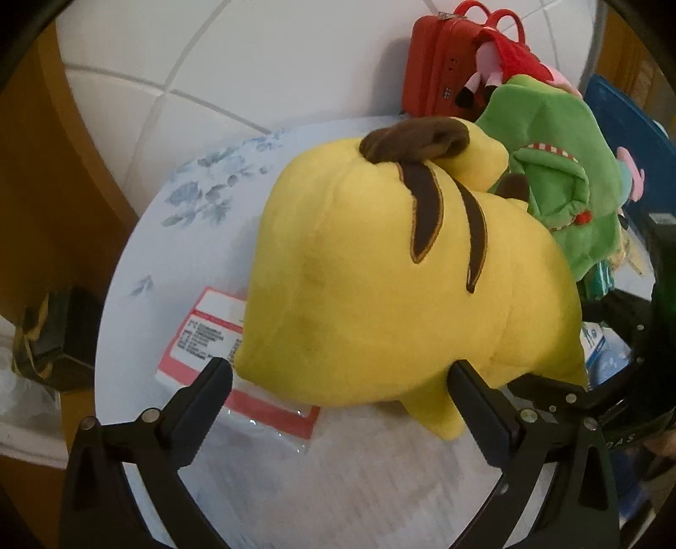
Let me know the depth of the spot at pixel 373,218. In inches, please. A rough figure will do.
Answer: 3
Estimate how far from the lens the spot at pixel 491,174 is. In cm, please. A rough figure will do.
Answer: 13
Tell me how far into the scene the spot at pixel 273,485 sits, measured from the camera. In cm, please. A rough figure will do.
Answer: 15
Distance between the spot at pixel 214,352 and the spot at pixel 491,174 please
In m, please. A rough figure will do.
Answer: 0.21
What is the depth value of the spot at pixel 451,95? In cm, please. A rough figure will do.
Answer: 28
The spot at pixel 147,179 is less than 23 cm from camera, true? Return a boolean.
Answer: false
